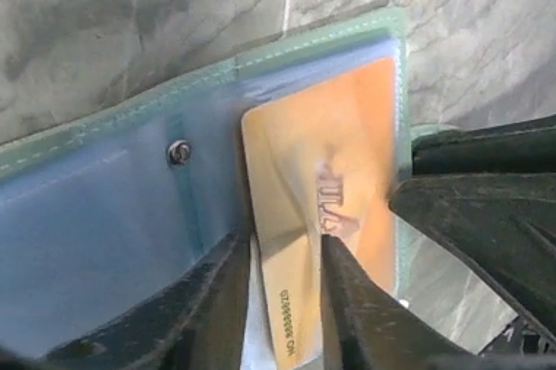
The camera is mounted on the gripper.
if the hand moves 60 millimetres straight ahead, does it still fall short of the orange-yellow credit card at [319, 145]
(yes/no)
No.
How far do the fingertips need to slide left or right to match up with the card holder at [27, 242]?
Left: 5.9 centimetres.
